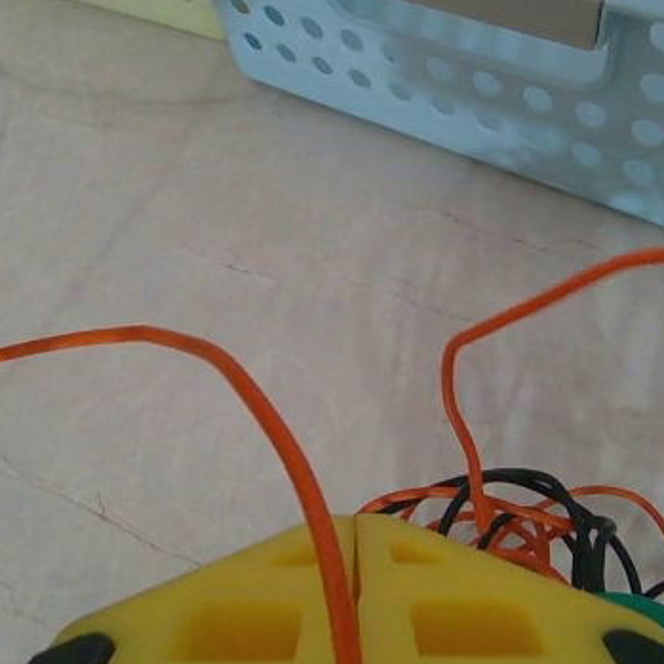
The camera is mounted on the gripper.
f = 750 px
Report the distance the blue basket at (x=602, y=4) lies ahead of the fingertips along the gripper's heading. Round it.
9 centimetres

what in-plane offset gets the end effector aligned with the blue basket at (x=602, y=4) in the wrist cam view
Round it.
5 centimetres to the right / 5 centimetres up

